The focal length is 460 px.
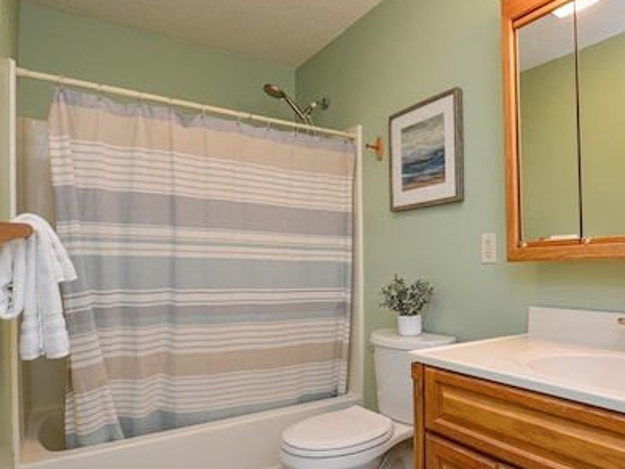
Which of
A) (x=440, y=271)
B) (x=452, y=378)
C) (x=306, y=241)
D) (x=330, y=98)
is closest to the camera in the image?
(x=452, y=378)

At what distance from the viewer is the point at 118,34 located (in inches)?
113

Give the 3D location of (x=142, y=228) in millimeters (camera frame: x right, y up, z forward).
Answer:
(-711, 16, 2092)

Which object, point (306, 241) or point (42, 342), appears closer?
point (42, 342)

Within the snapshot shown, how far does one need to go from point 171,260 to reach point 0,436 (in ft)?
2.96

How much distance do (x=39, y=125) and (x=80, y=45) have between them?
89cm

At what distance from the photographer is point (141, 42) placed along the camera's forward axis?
2.91m

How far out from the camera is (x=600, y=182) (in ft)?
4.50

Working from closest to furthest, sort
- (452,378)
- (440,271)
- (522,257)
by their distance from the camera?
1. (452,378)
2. (522,257)
3. (440,271)

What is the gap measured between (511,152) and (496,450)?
3.33 feet

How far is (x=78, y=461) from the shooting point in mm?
1811

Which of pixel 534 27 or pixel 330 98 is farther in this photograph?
pixel 330 98

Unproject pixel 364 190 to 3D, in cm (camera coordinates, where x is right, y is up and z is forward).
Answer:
(30, 23, 254)

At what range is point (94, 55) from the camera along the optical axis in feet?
9.20

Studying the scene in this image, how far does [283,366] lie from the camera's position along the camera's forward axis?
234cm

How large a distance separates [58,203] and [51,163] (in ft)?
0.51

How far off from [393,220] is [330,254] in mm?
395

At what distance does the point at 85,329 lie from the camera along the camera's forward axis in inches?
76.5

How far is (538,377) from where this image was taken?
1.00 metres

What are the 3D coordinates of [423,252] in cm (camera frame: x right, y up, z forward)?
(52, -9, 210)

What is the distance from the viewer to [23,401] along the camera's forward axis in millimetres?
2089

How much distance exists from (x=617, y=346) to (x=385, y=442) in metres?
0.87
